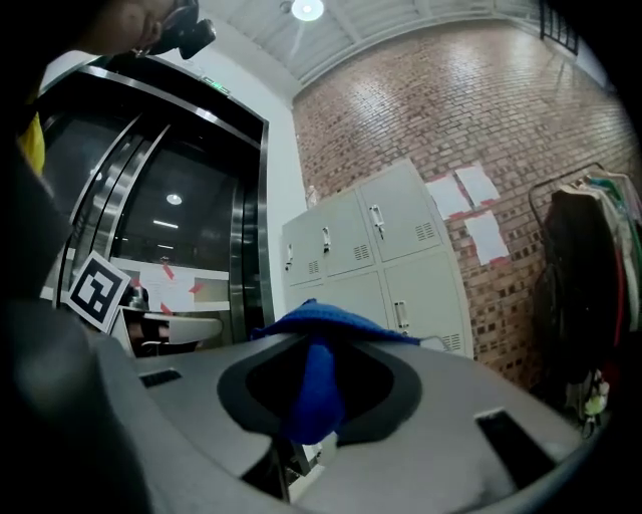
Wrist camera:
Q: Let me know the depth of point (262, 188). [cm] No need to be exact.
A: 103 centimeters
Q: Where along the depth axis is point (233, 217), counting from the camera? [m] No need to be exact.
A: 1.02 meters
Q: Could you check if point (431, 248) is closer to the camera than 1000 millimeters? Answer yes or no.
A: yes
